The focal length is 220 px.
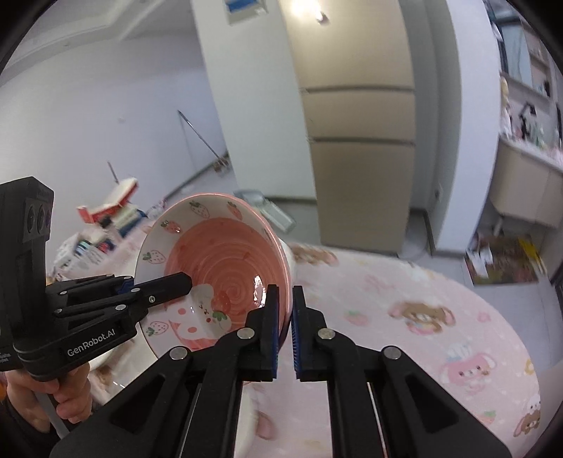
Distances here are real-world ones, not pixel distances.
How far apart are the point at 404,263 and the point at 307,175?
149.8 centimetres

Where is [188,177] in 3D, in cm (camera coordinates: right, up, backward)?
(-134.5, 84.2, -287.2)

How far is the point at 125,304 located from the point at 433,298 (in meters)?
0.342

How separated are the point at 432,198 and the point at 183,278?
159.1cm

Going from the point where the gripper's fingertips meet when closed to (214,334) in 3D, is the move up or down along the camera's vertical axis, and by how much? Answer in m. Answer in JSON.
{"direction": "down", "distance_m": 0.043}

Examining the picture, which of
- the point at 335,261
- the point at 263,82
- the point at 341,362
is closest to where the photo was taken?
the point at 341,362

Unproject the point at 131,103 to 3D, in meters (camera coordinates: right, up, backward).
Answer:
(-1.773, 1.574, -1.757)

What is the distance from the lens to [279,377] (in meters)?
0.209

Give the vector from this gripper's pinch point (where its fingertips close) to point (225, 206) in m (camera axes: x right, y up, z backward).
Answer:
(-0.040, 0.056, -0.018)

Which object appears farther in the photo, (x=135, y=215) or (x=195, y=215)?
(x=135, y=215)

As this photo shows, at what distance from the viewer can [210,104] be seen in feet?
9.459

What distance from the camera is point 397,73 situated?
598 mm

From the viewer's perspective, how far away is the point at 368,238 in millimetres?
1210

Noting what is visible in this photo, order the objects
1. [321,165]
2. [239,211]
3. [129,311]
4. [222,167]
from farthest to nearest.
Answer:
[222,167] → [321,165] → [239,211] → [129,311]

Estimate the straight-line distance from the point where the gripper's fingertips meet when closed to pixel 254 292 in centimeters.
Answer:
3.7

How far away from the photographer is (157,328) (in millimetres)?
133

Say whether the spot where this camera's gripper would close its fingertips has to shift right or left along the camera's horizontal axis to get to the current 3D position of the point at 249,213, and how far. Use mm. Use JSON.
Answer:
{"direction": "left", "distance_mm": 21}

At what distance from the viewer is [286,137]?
1555 millimetres

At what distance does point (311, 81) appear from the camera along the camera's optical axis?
30.55 inches

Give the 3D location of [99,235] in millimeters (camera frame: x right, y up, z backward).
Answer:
(-546, -1, -484)

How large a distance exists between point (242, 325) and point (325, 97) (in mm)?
969

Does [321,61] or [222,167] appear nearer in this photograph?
[321,61]

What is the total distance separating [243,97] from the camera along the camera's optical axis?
143.4 cm

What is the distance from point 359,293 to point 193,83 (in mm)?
3504

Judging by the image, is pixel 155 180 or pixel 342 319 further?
pixel 155 180

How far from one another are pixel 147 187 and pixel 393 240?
8.776 feet

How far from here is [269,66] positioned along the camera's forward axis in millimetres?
1194
